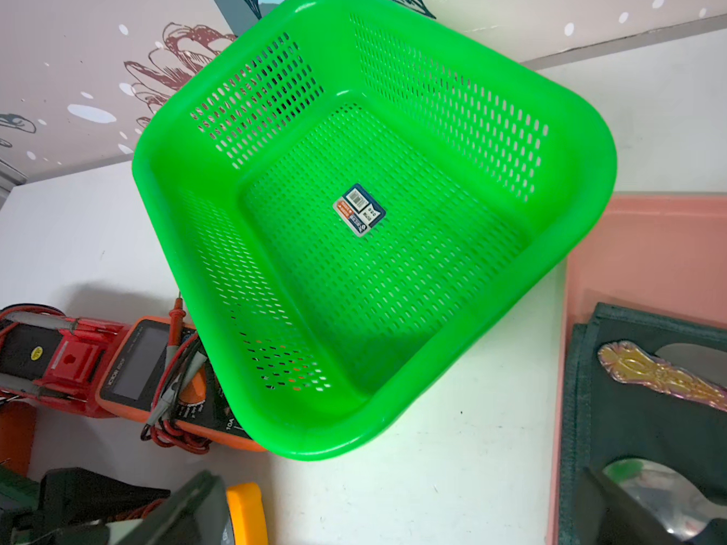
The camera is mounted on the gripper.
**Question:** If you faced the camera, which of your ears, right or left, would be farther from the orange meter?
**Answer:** left

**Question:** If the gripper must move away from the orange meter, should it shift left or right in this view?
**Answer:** right

